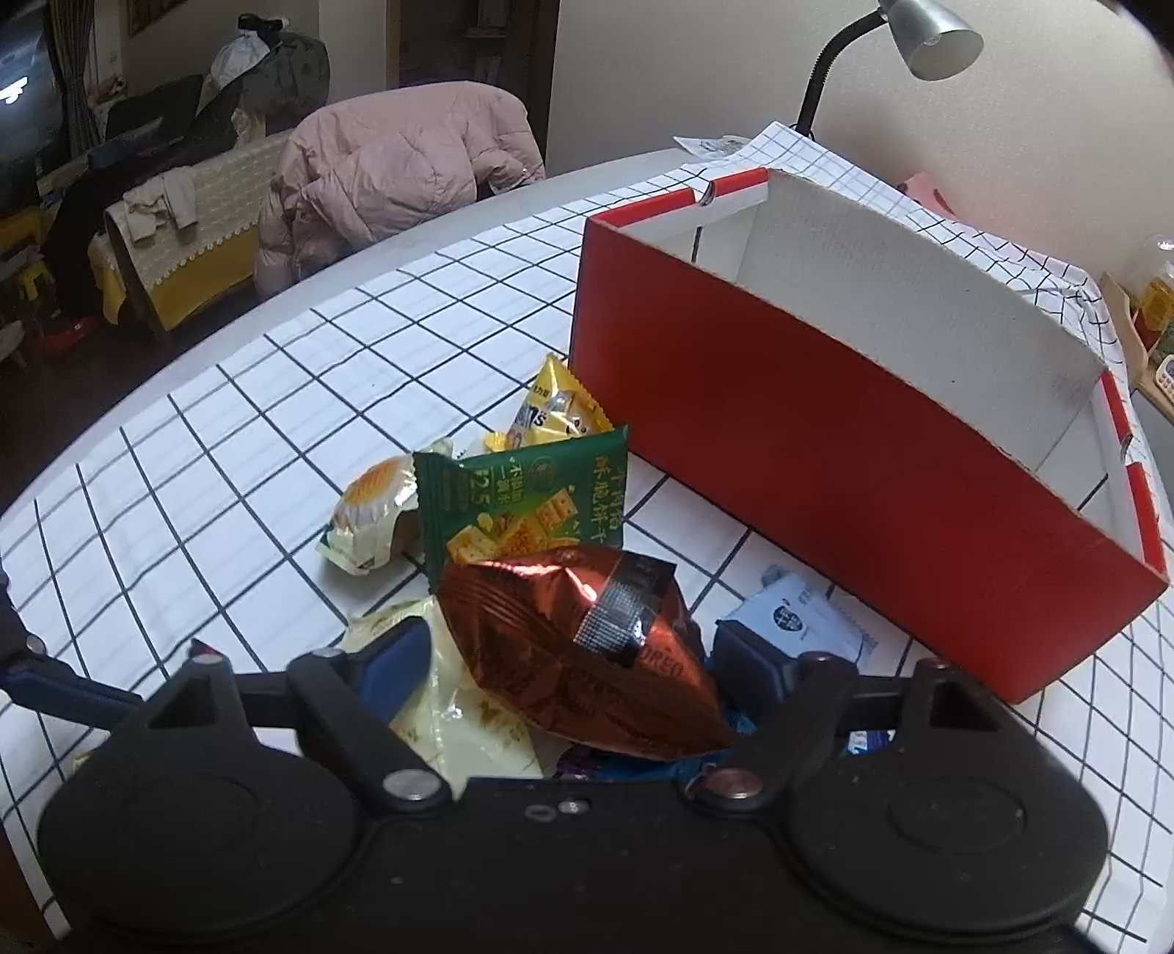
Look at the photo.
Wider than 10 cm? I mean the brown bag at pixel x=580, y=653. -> No
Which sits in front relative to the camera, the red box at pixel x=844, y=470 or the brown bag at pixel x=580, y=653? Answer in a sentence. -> Of the red box at pixel x=844, y=470 and the brown bag at pixel x=580, y=653, the one in front from the camera's view is the brown bag.
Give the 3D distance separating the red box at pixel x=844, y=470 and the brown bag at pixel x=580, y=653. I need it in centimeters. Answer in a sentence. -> The red box at pixel x=844, y=470 and the brown bag at pixel x=580, y=653 are 13.0 cm apart.
